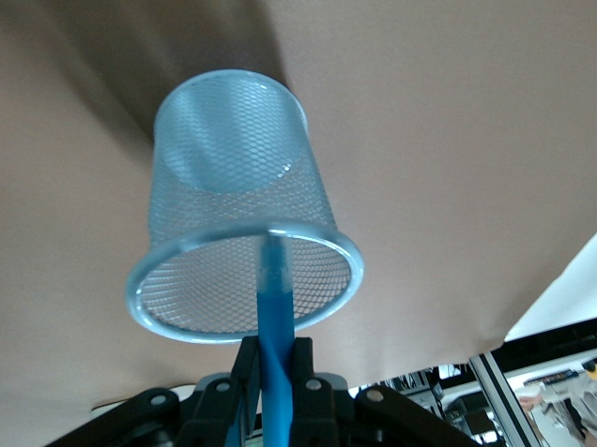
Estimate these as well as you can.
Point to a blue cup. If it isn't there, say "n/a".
<243, 246>
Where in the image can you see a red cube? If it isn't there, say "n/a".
n/a
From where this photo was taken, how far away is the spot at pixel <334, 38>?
Around 16.4cm.
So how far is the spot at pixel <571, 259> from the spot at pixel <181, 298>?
Roughly 47.6cm.
